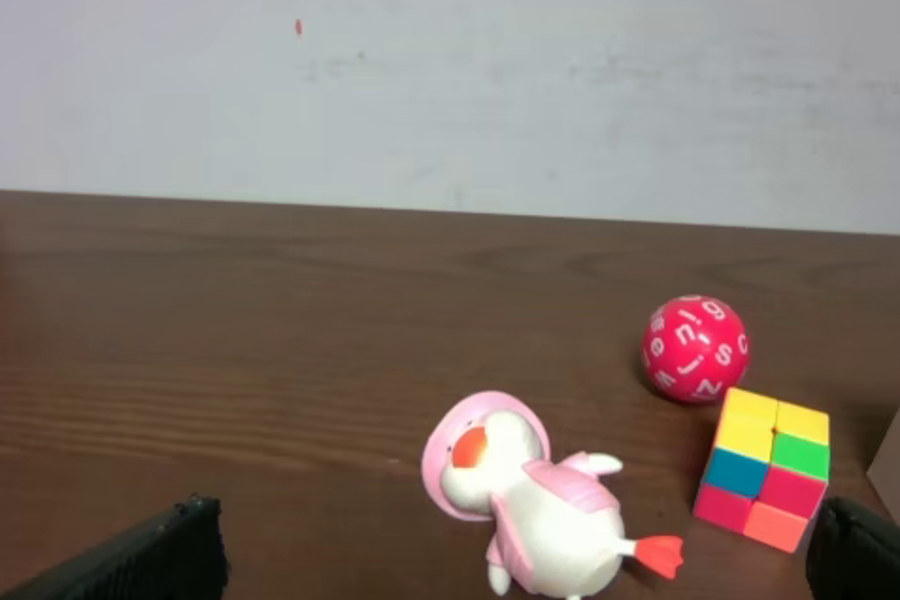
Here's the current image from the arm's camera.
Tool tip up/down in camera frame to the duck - Down
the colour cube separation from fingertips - 0.215 m
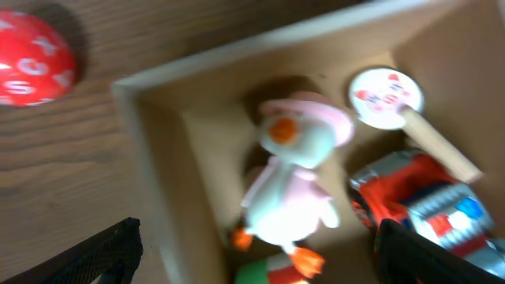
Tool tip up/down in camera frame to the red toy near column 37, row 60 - Up
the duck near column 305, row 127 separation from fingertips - 0.085 m
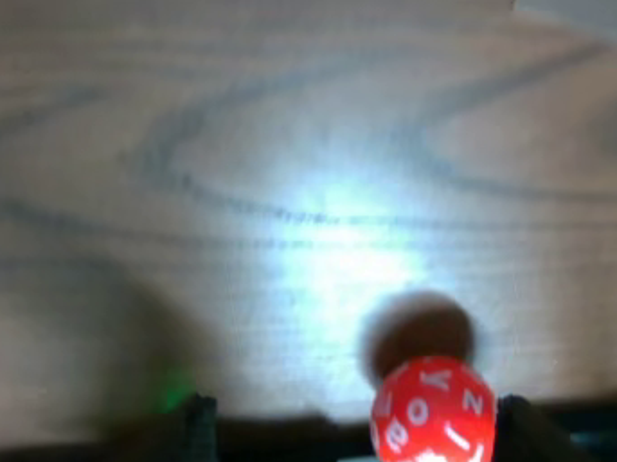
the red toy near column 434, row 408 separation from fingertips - 0.180 m
